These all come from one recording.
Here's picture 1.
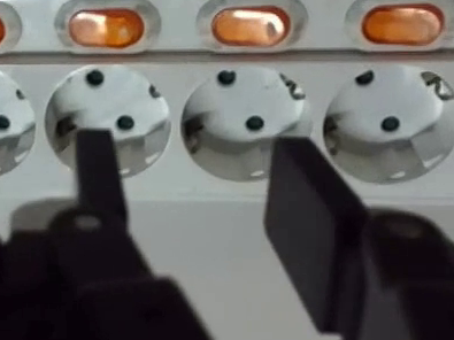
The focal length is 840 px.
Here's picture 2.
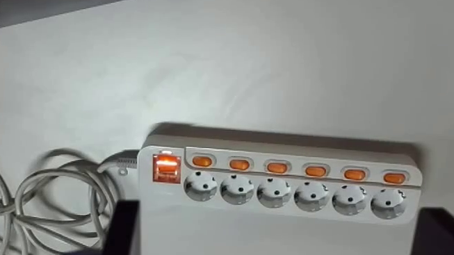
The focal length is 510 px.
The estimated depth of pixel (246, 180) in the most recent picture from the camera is 23.1 inches.
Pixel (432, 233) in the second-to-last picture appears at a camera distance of 5.5 inches.
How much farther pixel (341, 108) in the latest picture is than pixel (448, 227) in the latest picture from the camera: 17.1 inches.
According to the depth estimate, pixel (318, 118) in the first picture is 10.6 inches from the camera.
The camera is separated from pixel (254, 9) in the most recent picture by 21.5 inches.
